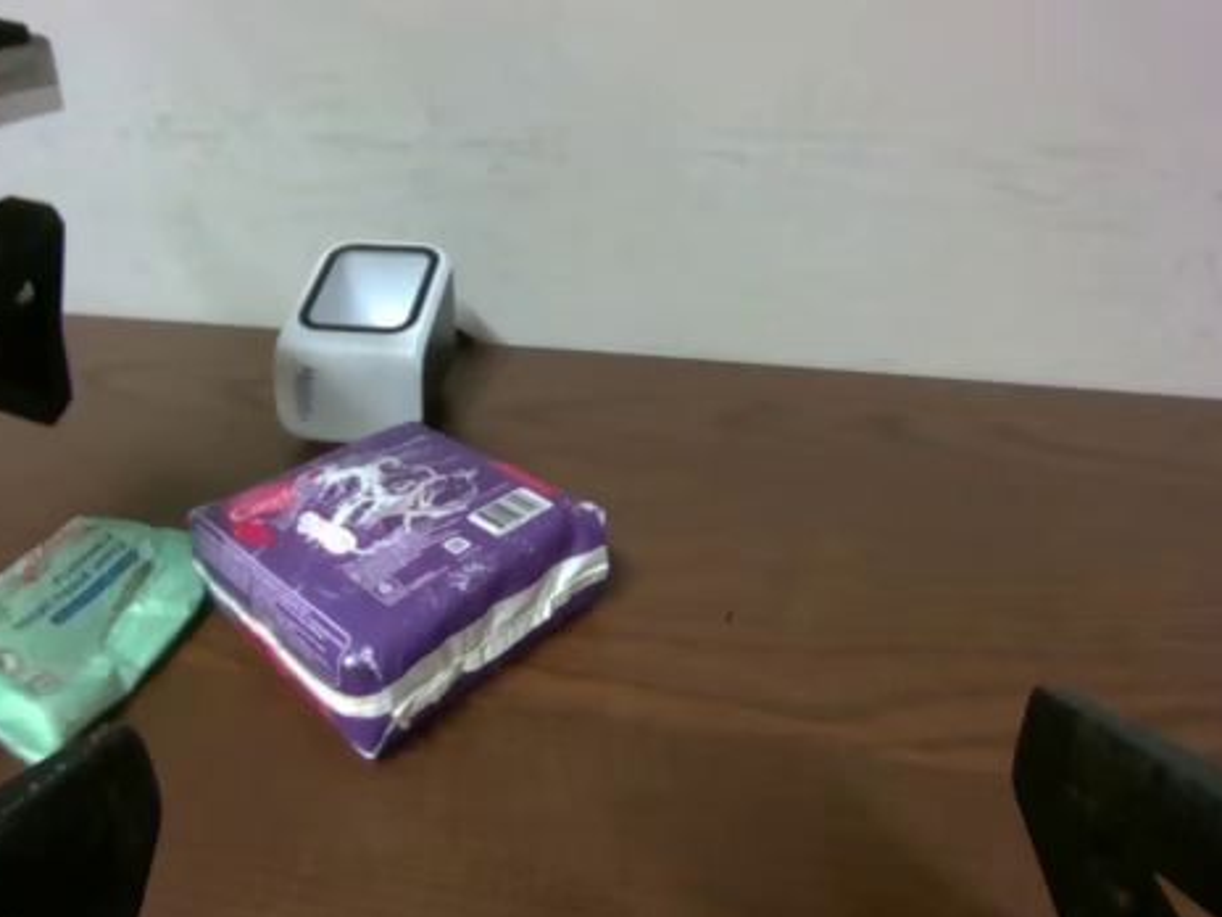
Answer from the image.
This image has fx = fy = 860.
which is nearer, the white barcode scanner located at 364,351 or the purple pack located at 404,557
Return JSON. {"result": "purple pack"}
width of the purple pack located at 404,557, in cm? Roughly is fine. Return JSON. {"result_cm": 12}
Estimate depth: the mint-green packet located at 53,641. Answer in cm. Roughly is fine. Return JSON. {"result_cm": 31}
